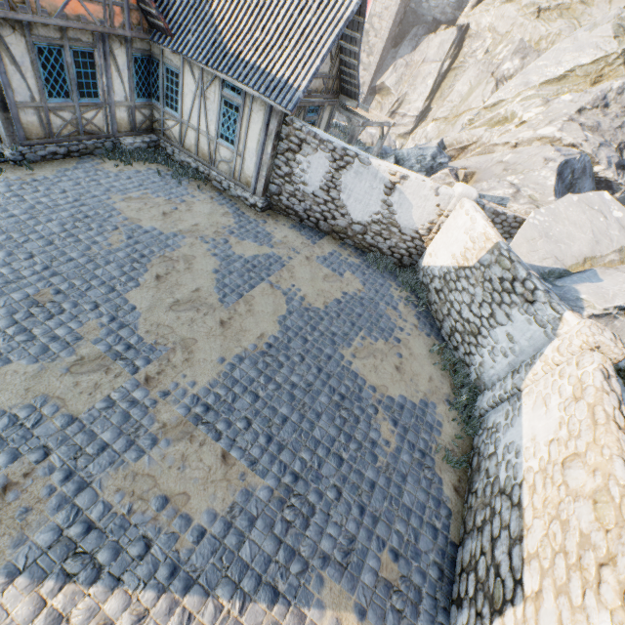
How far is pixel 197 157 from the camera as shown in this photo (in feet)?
37.1

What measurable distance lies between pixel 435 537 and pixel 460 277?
660cm

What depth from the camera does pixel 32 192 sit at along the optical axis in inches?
321

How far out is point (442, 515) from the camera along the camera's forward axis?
19.0 ft

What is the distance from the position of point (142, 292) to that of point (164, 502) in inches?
174

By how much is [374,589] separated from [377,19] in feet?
149

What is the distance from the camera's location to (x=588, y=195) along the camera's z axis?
10.3 meters

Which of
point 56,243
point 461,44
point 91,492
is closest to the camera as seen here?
point 91,492

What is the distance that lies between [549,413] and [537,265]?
4854 millimetres

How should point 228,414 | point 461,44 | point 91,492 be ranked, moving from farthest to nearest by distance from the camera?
point 461,44, point 228,414, point 91,492

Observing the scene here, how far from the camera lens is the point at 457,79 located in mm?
30859

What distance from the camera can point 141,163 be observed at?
10.8m

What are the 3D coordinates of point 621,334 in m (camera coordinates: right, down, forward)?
(6.61, 0.47, 6.69)

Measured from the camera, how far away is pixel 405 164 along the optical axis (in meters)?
18.4

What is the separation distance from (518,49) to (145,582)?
37011 millimetres

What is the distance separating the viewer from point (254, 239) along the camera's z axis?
32.4ft

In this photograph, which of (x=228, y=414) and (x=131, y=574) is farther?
(x=228, y=414)

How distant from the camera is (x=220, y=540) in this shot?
14.8ft

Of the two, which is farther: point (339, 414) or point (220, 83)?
point (220, 83)

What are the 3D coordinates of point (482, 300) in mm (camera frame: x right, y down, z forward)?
(4546, -326, 8336)

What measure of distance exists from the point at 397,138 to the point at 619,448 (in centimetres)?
3687

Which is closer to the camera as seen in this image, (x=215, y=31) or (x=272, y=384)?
(x=272, y=384)

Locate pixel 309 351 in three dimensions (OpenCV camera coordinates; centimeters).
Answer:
(-8, 92, 746)
